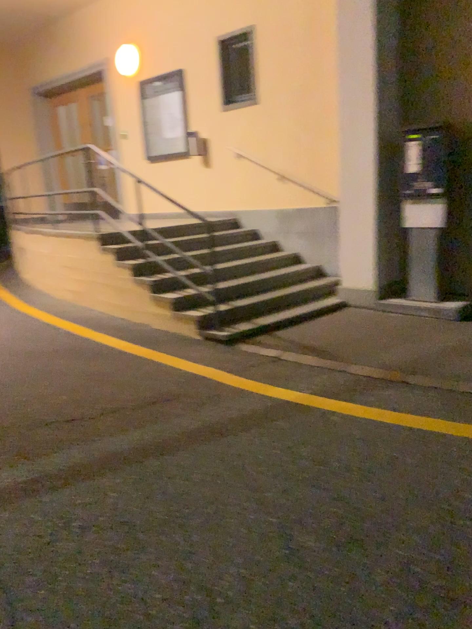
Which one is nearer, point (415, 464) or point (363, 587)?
point (363, 587)

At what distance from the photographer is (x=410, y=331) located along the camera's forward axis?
452cm

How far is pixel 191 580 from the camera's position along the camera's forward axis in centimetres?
199

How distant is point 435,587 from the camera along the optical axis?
1891 mm

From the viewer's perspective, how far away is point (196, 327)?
482 cm

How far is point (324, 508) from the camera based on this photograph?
92.6 inches

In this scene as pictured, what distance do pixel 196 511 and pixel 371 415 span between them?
4.30 ft

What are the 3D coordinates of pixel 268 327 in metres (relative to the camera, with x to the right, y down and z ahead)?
(0.31, 0.18, 4.85)

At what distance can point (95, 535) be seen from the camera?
7.40 ft

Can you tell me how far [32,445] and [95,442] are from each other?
1.18 ft

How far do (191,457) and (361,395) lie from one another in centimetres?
126

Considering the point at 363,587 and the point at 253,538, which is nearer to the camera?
the point at 363,587

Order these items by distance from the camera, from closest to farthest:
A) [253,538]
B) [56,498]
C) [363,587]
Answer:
[363,587]
[253,538]
[56,498]

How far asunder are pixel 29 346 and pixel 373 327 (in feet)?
10.2

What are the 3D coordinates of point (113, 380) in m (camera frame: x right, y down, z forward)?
(-0.91, 0.55, 3.91)

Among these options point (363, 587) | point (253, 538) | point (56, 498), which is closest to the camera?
point (363, 587)

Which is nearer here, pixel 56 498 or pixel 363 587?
pixel 363 587

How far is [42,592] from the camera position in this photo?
1.97 metres

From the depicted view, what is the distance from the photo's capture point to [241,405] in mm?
3449

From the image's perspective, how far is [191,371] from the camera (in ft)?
13.3

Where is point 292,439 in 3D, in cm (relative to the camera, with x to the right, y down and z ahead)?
(33, 75, 296)

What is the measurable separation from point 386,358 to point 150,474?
6.95 ft

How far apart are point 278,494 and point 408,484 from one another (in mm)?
624
